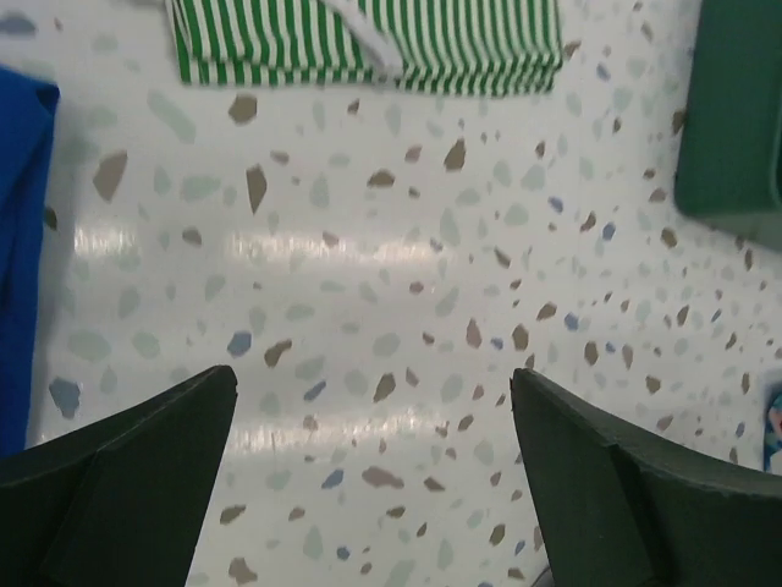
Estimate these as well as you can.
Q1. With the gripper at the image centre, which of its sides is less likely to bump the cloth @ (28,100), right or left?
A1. right

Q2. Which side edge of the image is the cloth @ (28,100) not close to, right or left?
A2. right

